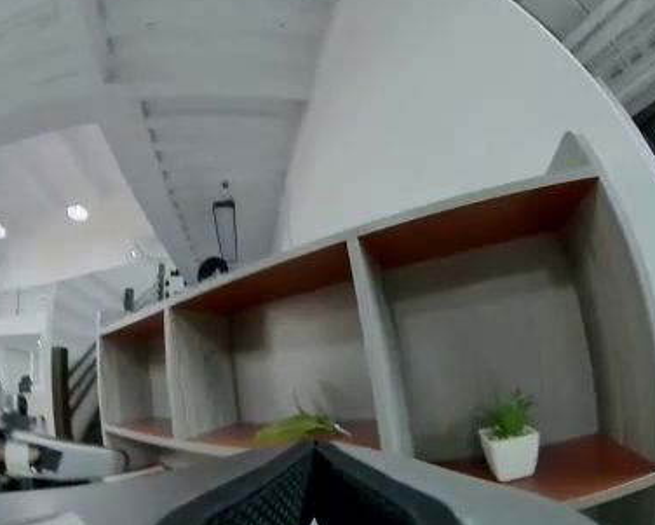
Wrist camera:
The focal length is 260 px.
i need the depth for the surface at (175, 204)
About 2.44 metres.
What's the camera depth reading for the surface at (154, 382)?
About 0.53 metres.
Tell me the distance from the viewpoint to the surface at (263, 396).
Looks like 0.40 metres.
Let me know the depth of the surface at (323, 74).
The camera is 1.28 metres from the surface at (323, 74).
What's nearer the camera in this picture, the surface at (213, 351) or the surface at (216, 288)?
Pretty sure it's the surface at (216, 288).
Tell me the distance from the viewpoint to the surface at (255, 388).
Roughly 0.41 metres from the viewpoint.
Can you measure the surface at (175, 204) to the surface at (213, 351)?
The distance is about 2.54 metres.
